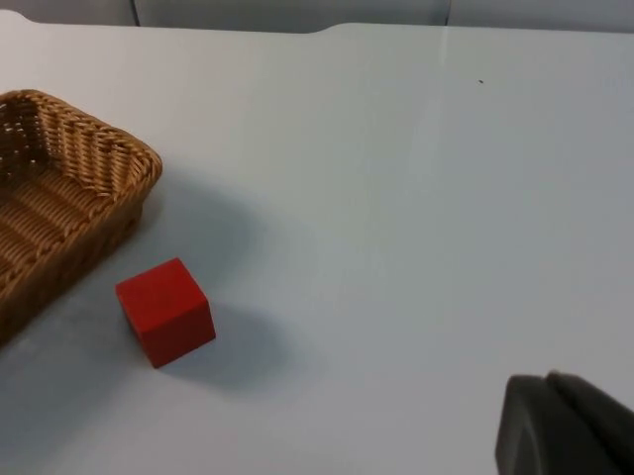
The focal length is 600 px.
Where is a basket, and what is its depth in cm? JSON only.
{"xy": [77, 177], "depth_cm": 56.5}
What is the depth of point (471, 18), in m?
0.761
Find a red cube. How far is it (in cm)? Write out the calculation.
Location: (165, 306)
Opposite edges: (148, 271), (188, 351)
Span in pixels = √((188 - 148)² + (351 - 271)²) = 89 px
Actual span ≈ 6.6 cm
Distance = focal length · actual span / span in pixels = 600 · 6.6 / 89 = 44.5 cm
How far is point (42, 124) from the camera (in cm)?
56.1
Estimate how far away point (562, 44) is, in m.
0.725
